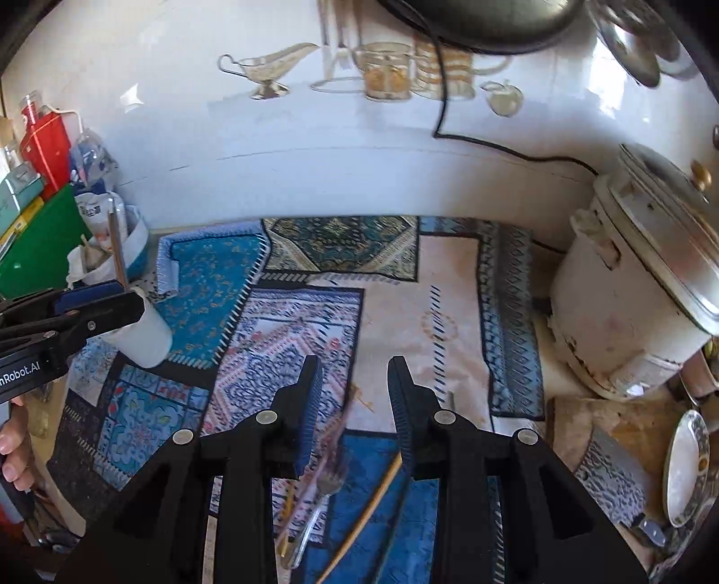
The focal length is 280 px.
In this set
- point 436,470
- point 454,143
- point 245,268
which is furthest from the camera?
point 245,268

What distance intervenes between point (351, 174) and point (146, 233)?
421 mm

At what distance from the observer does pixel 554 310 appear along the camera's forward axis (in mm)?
298

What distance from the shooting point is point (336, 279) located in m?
0.399

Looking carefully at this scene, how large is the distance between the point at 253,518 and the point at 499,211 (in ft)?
1.377

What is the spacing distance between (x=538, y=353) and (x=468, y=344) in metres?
0.106

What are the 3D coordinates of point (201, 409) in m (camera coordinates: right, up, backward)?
(-0.186, -0.141, -0.289)

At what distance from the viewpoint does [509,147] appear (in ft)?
0.882

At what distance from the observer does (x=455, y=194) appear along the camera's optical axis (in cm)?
34.4

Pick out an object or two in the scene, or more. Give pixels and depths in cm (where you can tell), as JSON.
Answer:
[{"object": "white rice cooker", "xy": [629, 292]}, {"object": "wooden stick", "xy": [373, 508], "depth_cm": 21.6}, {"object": "fork", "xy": [328, 488], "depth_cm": 23.3}, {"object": "plate", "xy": [688, 467]}]

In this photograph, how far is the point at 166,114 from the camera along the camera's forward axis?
0.922 ft

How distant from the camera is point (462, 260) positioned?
1.266 feet

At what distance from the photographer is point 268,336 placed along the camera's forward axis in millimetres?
350

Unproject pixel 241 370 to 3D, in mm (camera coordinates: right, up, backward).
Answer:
(-139, -93, -323)

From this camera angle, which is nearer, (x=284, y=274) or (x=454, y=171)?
(x=454, y=171)

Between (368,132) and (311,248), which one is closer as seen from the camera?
(368,132)

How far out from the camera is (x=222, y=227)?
0.430 meters

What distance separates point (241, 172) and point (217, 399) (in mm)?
321
